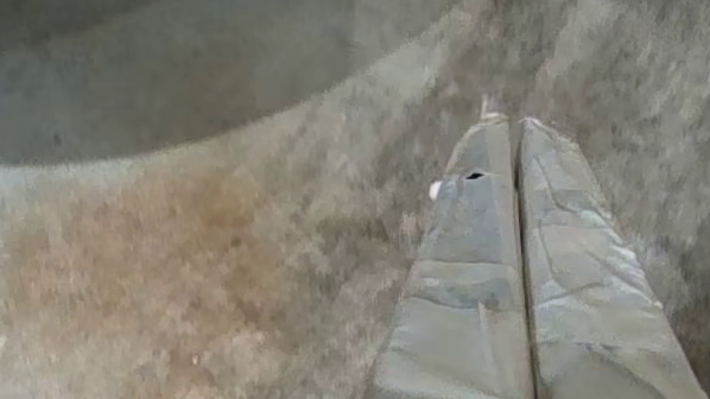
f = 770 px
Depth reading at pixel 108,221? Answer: 0.677 m.
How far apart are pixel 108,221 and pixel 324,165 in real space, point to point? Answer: 0.189 m.
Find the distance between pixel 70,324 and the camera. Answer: 0.670 m.
